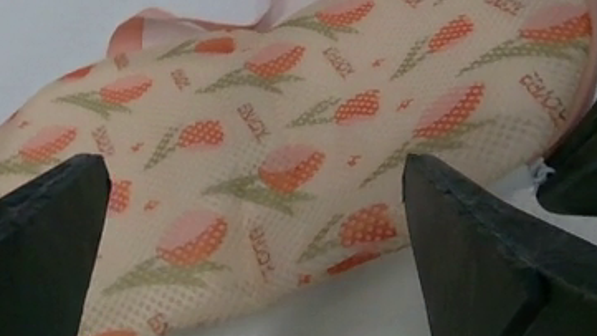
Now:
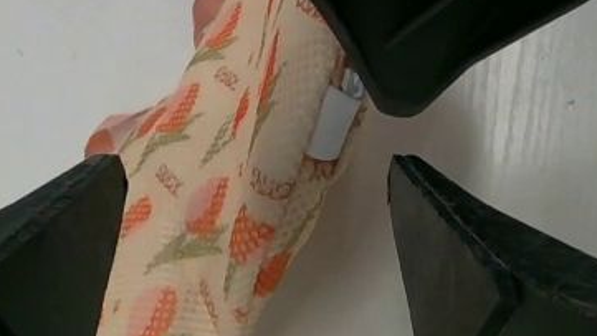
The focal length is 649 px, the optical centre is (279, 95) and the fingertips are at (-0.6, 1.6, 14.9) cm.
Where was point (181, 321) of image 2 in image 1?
[223, 253]
